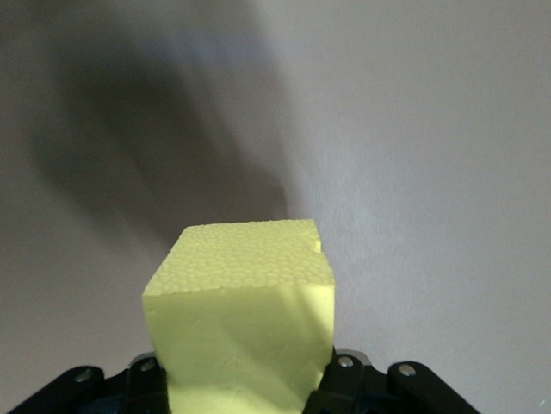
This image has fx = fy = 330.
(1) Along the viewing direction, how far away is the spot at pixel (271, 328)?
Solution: About 4.2in.
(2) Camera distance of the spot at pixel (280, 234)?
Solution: About 5.6in.
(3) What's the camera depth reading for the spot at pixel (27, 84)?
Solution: 7.5in.
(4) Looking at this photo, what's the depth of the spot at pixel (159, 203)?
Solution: Somewhere near 8.1in.
